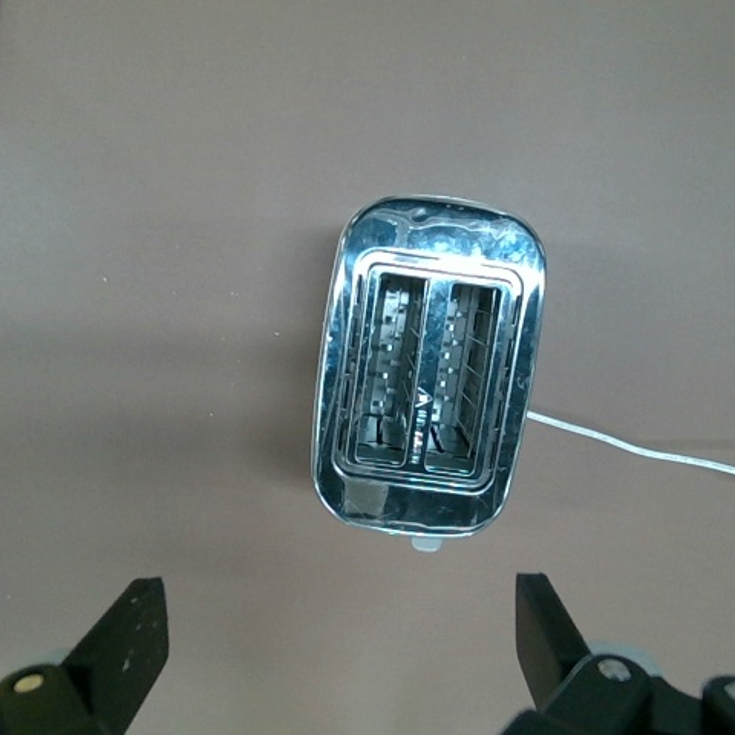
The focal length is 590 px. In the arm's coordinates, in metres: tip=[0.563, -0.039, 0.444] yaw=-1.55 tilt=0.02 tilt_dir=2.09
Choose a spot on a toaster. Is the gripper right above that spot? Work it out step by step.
Toaster: at (431, 385)
Going straight down, the gripper lands at: (370, 398)
Gap right in the picture ≈ 0.045 m
Gap up in the picture ≈ 0.013 m
Picture right, in the arm's axes = (cos(yaw), sin(yaw)) = (cos(-1.55), sin(-1.55)) = (0.021, -1.000)
Picture up, in the arm's axes = (-sin(yaw), cos(yaw)) = (1.000, 0.021)
Move = gap right × picture right + gap up × picture up = 0.045 × (0.021, -1.000) + 0.013 × (1.000, 0.021) = (0.014, -0.045) m
New position = tip + move = (0.563, -0.039) + (0.014, -0.045) = (0.577, -0.084) m
Distance to move = √(0.014² + (-0.045)²) = 0.047 m
Lined up (within 0.02 m)? 0.047 ≥ 0.02, so no
